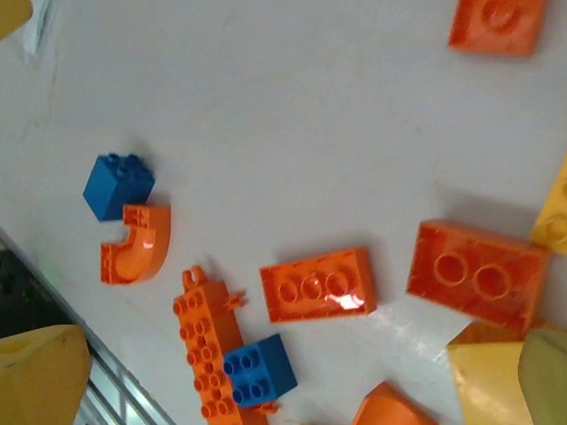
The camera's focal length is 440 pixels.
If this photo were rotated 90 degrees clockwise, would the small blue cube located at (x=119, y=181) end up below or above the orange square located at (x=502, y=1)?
above
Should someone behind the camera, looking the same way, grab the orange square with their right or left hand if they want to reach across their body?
left
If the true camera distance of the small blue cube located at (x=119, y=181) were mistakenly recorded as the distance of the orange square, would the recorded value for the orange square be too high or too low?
too high
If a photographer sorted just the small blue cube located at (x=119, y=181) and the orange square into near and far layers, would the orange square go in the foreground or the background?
the foreground
